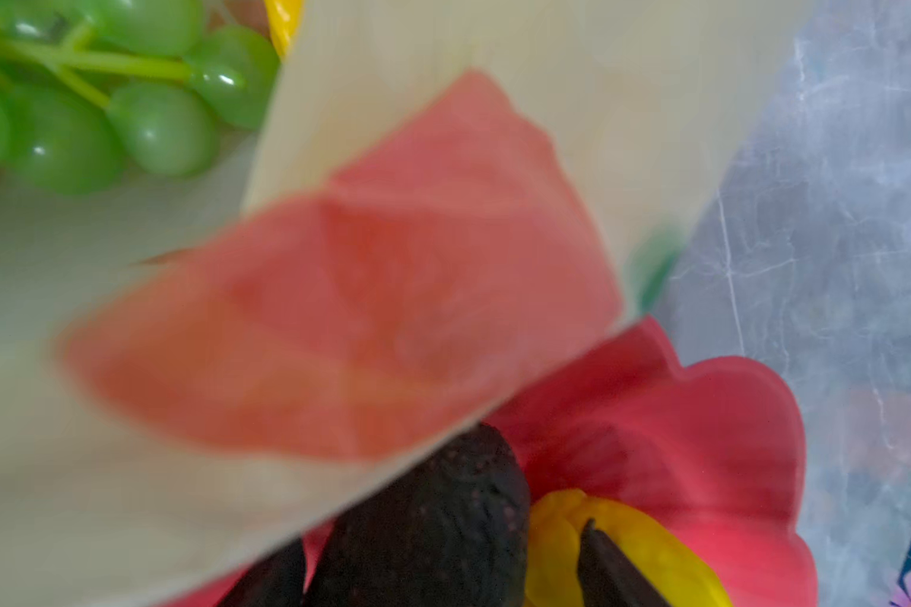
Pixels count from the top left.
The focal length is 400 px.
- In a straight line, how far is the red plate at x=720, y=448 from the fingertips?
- 10.0 centimetres
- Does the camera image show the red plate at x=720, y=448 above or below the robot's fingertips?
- Above
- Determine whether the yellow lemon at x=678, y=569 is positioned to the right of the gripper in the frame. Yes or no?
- Yes
